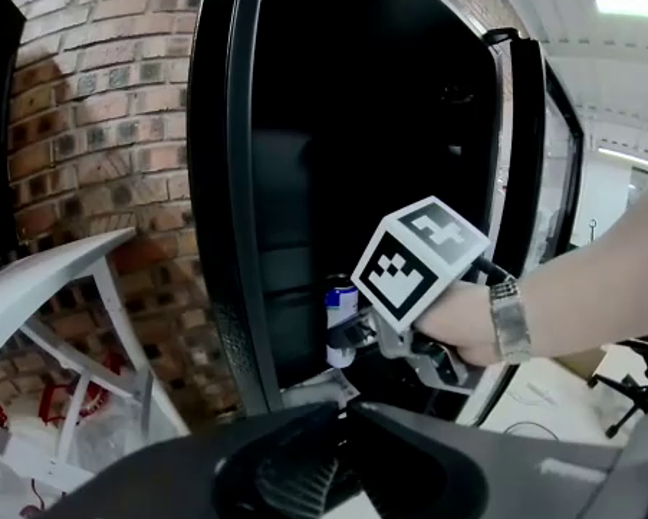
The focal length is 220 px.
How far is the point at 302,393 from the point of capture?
53.8 centimetres

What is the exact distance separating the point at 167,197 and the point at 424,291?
49.2cm

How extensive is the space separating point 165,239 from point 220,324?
15.50 inches

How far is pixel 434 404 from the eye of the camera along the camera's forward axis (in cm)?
37.3

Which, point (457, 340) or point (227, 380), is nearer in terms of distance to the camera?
point (457, 340)

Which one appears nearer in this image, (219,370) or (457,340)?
(457,340)

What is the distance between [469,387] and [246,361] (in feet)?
0.636

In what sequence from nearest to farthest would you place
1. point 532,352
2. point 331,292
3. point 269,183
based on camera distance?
1. point 532,352
2. point 331,292
3. point 269,183

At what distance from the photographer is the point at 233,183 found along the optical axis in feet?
0.378

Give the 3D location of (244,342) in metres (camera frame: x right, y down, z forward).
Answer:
(-0.056, 0.057, 0.140)

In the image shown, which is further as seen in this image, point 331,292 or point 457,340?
point 331,292

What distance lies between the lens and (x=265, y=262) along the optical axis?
0.463 metres

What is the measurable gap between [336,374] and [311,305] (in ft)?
0.835

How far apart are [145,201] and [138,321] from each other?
0.267 m

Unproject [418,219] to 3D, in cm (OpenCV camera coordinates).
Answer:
(6.8, -3.1, 15.0)

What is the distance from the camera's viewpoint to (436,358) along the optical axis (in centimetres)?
16.5

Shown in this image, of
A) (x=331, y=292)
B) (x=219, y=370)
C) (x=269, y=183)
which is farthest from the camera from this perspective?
(x=219, y=370)

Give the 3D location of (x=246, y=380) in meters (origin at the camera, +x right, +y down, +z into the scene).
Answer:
(-0.063, 0.093, 0.151)

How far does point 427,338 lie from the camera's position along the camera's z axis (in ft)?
0.538

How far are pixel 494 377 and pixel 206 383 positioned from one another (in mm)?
892

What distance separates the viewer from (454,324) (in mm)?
139

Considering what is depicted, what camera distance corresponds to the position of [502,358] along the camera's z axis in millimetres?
126

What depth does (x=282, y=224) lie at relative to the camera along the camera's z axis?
460 millimetres
